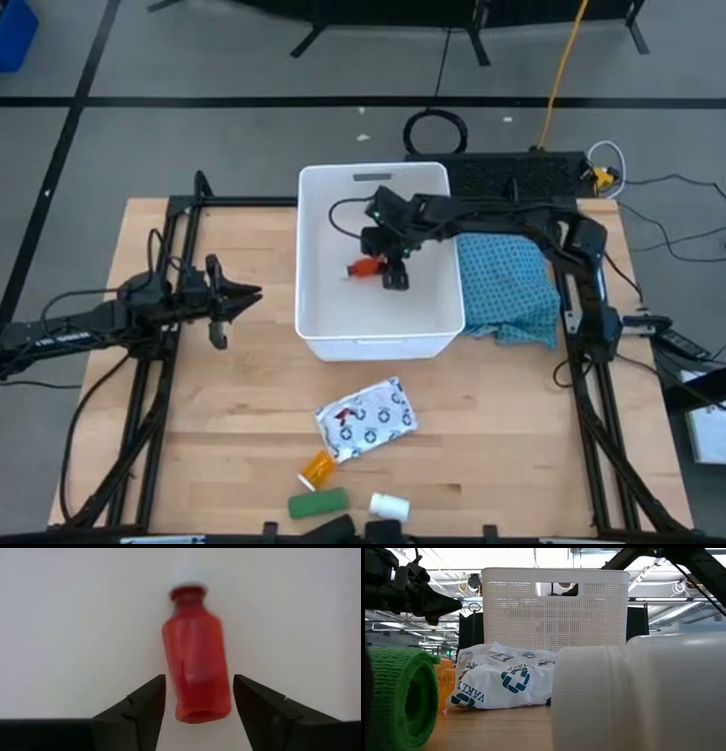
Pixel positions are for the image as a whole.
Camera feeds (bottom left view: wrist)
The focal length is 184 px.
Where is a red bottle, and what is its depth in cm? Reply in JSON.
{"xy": [196, 663], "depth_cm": 10.3}
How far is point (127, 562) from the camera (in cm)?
15.4
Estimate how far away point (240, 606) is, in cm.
15.6
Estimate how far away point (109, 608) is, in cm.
15.0
